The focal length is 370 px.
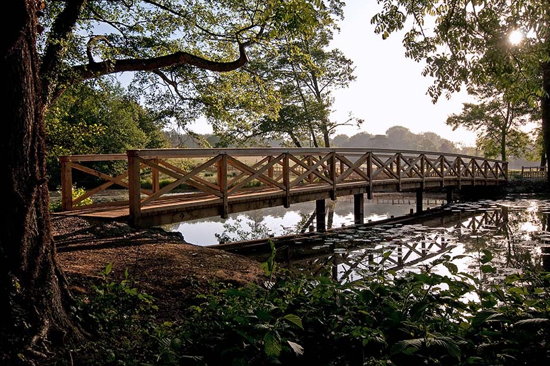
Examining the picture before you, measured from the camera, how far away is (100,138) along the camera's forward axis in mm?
23238

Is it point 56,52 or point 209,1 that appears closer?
point 56,52

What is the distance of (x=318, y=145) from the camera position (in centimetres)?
2162

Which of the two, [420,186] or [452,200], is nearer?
[420,186]

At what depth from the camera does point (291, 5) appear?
4238mm

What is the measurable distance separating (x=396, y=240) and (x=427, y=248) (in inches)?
30.7

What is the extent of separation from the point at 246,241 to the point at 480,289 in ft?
19.7

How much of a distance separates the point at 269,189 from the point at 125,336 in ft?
21.5

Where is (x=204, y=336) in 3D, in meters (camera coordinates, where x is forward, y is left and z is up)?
(1.85, 0.35, -0.76)

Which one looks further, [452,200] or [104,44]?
[452,200]

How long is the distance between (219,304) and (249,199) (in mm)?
5514

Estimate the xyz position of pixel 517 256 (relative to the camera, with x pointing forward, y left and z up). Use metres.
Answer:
(6.00, -3.96, -1.20)

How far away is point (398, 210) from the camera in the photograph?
15.9 meters

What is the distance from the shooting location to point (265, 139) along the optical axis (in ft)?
64.3

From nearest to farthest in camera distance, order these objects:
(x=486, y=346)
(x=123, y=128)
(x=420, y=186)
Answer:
1. (x=486, y=346)
2. (x=420, y=186)
3. (x=123, y=128)

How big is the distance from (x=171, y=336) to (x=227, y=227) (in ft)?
32.7

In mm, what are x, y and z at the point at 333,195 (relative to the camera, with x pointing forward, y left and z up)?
(9905, -1561, -335)

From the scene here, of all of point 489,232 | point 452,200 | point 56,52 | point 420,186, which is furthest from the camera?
point 452,200

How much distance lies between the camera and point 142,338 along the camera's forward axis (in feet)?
8.11

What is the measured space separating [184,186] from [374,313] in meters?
19.7

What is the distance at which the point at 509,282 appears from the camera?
218 centimetres

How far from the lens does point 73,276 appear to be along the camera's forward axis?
3.29 metres

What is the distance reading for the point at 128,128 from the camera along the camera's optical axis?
2572 cm
